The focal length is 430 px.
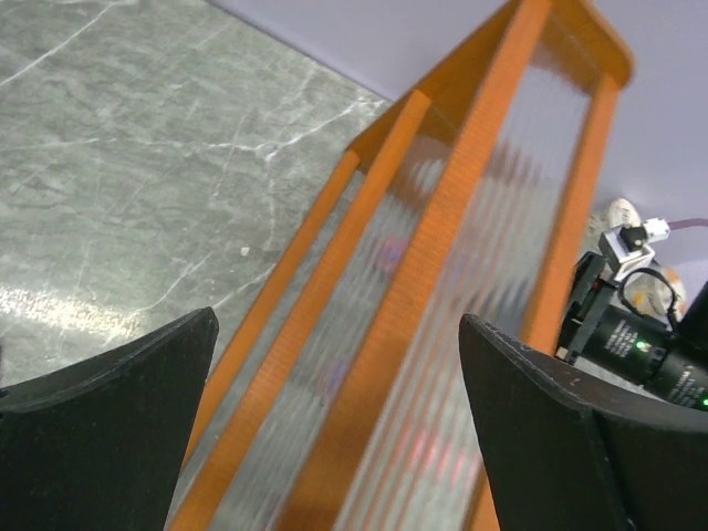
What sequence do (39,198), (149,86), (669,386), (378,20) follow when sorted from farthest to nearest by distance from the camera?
1. (378,20)
2. (149,86)
3. (39,198)
4. (669,386)

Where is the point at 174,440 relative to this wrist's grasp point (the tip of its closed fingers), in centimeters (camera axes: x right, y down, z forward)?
(-4.2, 2.9, -3.3)

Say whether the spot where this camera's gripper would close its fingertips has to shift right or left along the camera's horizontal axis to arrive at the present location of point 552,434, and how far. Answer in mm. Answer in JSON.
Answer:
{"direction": "right", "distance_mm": 43}

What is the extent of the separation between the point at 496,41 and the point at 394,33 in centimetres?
23.2

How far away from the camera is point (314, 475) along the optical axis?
164 mm

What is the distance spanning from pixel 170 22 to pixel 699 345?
59.7 centimetres

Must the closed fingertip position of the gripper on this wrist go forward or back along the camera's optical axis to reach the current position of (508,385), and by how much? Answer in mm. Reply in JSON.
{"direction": "back", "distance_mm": 48}

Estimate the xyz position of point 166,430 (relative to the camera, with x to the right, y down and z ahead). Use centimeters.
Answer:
(-4.8, 4.2, 11.1)

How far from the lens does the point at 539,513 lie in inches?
3.33

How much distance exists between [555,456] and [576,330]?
359 mm

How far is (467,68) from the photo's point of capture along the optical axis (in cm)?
36.6

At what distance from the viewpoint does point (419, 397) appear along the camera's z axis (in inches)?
7.94

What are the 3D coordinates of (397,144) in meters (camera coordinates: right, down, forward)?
(0.041, -0.112, 0.391)

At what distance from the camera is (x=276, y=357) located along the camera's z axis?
303 millimetres

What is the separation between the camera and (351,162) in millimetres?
526

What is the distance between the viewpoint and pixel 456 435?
0.681 ft

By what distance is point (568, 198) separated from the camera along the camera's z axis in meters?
0.27

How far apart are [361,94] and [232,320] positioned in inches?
13.61

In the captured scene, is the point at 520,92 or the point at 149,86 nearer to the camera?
the point at 520,92

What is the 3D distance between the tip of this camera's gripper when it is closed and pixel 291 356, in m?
0.17

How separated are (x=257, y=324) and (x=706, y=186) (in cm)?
70.1

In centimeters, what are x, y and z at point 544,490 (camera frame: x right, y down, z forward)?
(3.7, 4.3, 8.2)

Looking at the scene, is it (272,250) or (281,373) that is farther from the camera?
(272,250)

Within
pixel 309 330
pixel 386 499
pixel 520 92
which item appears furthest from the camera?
pixel 309 330

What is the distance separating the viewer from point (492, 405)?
11.2 cm

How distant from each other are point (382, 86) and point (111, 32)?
332 mm
